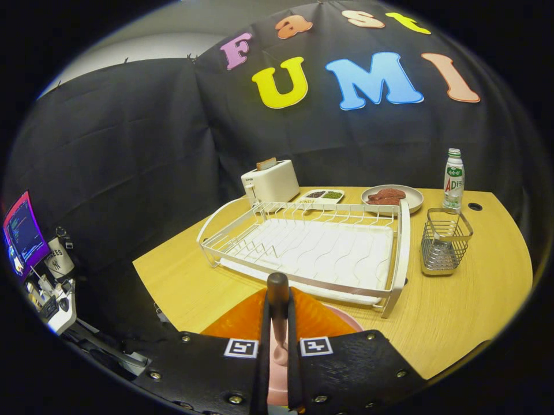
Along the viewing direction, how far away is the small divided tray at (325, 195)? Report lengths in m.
0.690
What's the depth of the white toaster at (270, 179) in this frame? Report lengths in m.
0.642
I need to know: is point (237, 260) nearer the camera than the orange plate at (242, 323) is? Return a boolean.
False
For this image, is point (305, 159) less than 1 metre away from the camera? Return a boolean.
True
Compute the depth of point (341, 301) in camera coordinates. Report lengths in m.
0.235
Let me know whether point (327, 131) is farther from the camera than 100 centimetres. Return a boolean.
False
